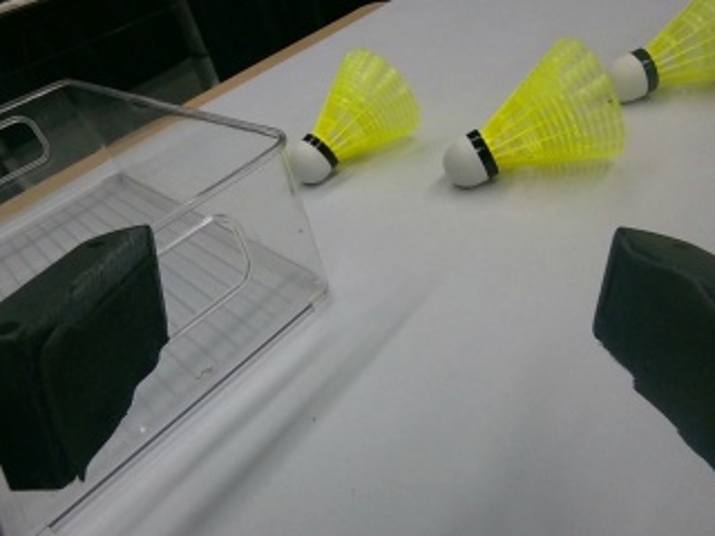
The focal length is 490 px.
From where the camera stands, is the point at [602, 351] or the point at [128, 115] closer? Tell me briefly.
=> The point at [602, 351].
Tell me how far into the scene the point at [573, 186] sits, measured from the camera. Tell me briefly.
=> Approximately 251 mm.
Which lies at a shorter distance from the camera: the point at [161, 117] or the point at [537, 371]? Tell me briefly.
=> That's the point at [537, 371].
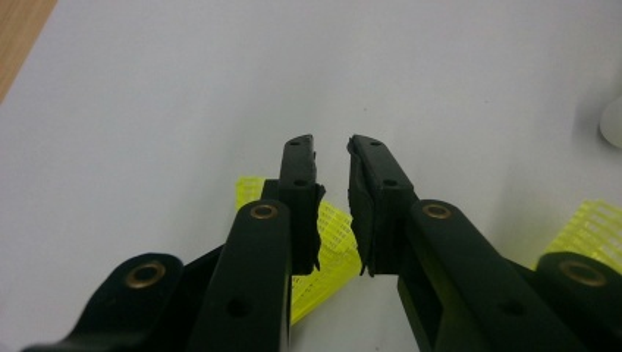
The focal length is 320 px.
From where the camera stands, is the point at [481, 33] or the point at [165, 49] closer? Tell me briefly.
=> The point at [481, 33].
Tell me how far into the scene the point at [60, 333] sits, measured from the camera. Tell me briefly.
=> Approximately 173 mm.
